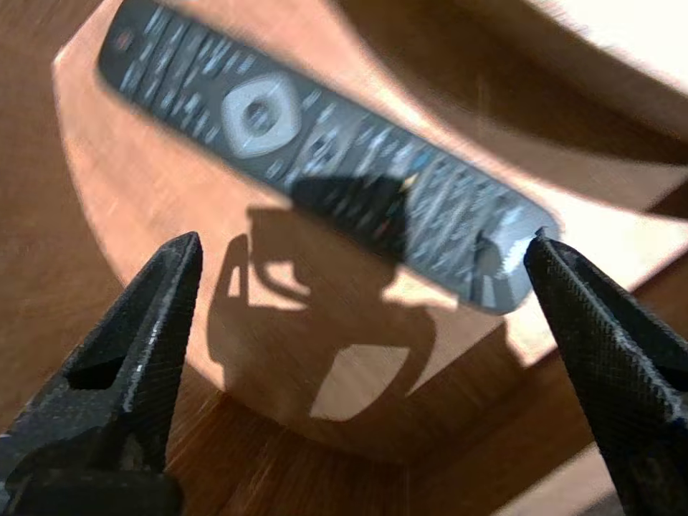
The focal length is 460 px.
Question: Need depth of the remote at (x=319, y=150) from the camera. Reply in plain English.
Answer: The remote at (x=319, y=150) has a depth from the camera of 0.196 meters.

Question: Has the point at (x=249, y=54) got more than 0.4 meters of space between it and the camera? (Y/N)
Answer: N

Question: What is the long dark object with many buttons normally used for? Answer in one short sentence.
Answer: It is normally used to control a TV or similar device from a distance.

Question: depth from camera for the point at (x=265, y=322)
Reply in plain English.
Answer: The point at (x=265, y=322) is at a depth of 0.214 meters.

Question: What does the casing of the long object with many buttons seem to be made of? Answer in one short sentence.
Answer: Its casing seems to be made of plastic.

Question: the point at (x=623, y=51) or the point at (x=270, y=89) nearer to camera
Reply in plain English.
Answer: Measured from the camera, the closer of the point at (x=623, y=51) and the point at (x=270, y=89) is the point at (x=623, y=51).

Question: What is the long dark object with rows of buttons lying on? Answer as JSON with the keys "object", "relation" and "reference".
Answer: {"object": "remote control", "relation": "on", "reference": "brown surface with a rounded edge"}

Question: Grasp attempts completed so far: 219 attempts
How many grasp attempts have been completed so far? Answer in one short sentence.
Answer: So far, 219 grasp attempts have been completed.

